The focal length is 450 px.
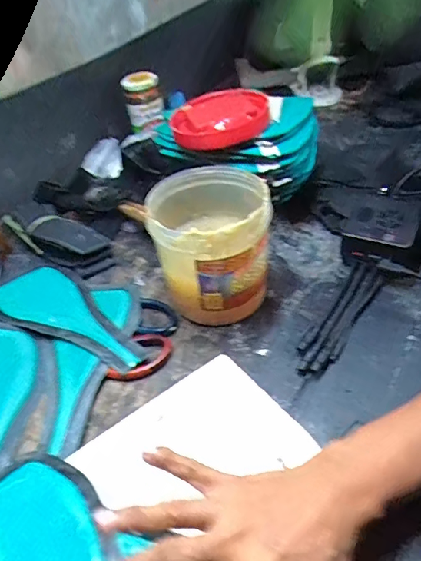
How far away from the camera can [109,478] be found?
1.145ft

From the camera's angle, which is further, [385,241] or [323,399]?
[385,241]

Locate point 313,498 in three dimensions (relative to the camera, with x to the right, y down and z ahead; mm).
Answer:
(65, 138, 286)

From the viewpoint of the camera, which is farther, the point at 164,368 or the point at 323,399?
the point at 164,368

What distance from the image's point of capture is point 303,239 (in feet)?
1.901

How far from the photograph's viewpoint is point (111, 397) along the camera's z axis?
43.6 cm

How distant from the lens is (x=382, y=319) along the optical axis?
472 mm

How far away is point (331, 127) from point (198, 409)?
55.5 cm

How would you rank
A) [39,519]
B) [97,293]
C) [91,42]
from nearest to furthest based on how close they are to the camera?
[39,519] < [97,293] < [91,42]

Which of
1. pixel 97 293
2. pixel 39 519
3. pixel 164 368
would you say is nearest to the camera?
pixel 39 519

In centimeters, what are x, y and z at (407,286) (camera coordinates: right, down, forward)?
(21.7, 0.6, 49.6)

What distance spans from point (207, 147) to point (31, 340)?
0.946 ft

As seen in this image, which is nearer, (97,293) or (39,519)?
(39,519)

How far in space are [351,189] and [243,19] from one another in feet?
2.004

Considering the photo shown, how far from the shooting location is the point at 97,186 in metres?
0.661

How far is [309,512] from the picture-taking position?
279 millimetres

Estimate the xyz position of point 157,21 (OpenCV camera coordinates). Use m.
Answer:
(-0.095, -0.466, 0.813)

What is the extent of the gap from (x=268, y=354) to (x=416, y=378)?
137 millimetres

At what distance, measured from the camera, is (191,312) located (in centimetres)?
48.7

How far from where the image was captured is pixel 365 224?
50.2cm

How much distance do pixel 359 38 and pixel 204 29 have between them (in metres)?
0.372

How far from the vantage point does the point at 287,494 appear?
0.958ft

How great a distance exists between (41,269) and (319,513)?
0.434 meters
